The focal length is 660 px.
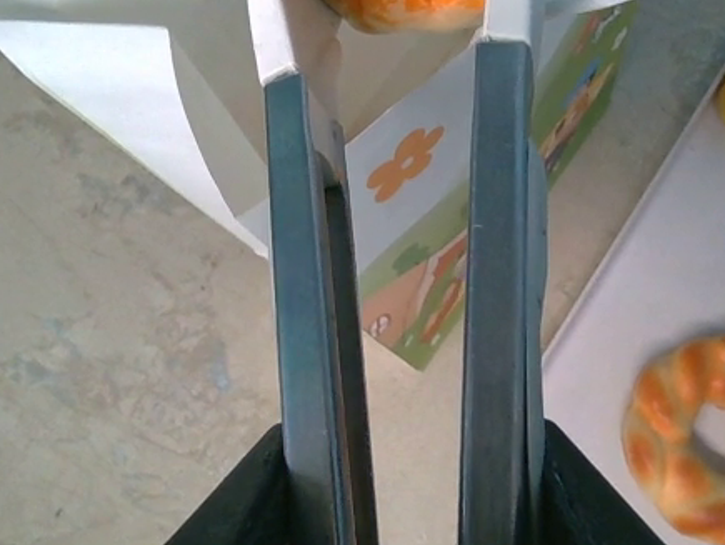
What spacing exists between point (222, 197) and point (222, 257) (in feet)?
0.861

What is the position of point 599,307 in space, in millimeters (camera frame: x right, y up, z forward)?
(137, -20, 373)

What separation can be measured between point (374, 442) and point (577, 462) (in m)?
0.318

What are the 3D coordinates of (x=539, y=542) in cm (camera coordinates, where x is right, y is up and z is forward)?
(2.1, -3.2, 7.8)

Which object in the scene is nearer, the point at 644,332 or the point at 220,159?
the point at 220,159

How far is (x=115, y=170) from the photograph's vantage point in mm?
467

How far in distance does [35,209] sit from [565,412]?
381 millimetres

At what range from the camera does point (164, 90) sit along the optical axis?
6.37 inches

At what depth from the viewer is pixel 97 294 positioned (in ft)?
1.462

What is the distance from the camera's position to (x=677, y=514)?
0.321 meters

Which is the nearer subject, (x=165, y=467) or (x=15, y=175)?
(x=165, y=467)

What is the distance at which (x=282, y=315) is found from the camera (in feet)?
0.287

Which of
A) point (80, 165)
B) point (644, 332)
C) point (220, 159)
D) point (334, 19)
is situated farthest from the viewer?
point (80, 165)

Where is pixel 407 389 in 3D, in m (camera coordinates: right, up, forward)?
(0.027, -0.068, 0.388)

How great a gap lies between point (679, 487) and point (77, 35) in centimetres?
32.3

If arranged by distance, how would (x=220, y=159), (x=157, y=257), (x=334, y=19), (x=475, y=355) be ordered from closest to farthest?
(x=475, y=355), (x=334, y=19), (x=220, y=159), (x=157, y=257)

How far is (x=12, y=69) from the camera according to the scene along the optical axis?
509mm

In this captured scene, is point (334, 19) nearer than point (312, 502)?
No

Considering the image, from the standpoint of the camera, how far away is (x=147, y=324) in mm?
433

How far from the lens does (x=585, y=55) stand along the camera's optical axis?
0.962 ft

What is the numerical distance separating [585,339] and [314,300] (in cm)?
31.5

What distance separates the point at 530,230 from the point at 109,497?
0.397 meters

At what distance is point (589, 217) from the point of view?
15.33 inches
